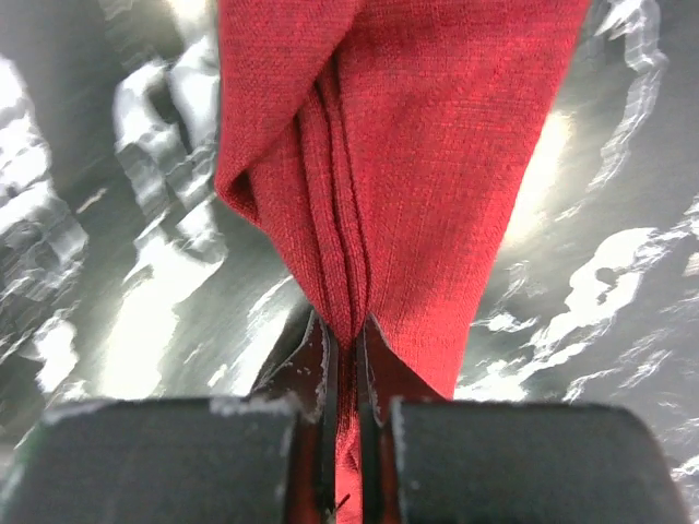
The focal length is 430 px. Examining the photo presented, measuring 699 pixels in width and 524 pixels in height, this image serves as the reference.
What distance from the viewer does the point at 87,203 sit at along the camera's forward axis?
5.45 inches

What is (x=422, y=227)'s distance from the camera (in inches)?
5.55

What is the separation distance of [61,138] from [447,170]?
0.12 meters

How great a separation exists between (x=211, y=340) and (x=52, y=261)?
0.06 metres

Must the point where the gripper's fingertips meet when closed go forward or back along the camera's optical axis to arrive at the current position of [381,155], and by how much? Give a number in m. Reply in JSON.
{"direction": "back", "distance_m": 0.020}

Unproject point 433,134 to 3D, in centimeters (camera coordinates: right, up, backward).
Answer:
(2.4, 4.0, -12.8)

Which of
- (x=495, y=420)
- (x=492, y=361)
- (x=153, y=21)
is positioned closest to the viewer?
(x=495, y=420)

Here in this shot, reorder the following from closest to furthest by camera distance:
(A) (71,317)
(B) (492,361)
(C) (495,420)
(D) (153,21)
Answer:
(C) (495,420)
(D) (153,21)
(A) (71,317)
(B) (492,361)

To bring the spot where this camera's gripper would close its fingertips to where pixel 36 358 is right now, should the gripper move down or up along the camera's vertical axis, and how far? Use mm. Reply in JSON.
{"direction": "down", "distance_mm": 19}

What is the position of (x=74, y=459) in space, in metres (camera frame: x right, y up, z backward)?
(-0.020, -0.014, -0.031)

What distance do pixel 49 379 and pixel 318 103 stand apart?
0.540 ft

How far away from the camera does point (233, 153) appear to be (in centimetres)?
11.8

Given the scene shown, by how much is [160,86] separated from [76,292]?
8.6 centimetres

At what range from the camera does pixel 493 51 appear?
0.383 ft

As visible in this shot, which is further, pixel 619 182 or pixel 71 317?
pixel 71 317

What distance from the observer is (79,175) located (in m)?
0.13

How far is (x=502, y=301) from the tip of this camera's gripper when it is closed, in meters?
0.06

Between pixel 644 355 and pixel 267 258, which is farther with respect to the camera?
pixel 644 355

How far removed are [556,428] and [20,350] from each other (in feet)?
0.68

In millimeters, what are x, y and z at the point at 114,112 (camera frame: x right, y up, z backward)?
(-70, 45, -123)

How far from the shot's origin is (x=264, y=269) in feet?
0.51

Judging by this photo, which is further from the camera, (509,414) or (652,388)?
(652,388)

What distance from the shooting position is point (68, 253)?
0.486 ft

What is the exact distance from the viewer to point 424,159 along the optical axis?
5.18 inches

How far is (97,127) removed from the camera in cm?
12.5

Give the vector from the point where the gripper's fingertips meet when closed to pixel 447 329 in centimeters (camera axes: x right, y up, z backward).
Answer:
(3.7, -0.4, -1.1)

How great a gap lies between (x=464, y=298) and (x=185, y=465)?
0.14m
